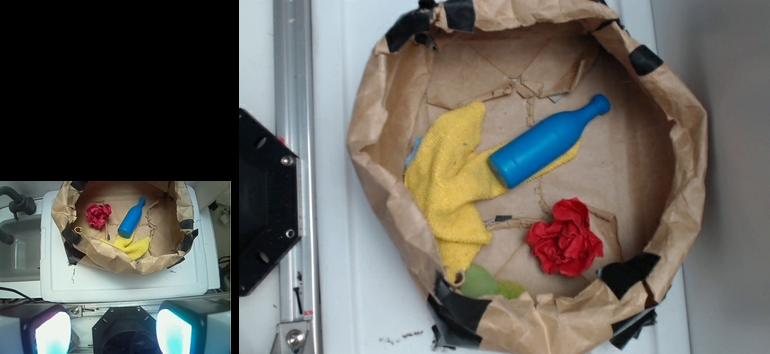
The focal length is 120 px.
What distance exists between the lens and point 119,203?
0.298m

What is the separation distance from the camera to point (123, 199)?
0.978 ft

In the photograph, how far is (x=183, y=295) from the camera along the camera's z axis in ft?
0.934

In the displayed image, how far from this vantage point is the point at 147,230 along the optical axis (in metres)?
0.285

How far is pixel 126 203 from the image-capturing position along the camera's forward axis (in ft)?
0.977

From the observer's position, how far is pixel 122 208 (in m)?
0.296

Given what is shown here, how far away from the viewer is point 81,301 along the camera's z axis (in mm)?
285

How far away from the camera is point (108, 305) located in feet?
0.930

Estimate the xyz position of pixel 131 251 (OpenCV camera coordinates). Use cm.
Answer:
(4.8, -3.9, 26.1)

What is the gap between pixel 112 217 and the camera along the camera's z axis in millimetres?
293
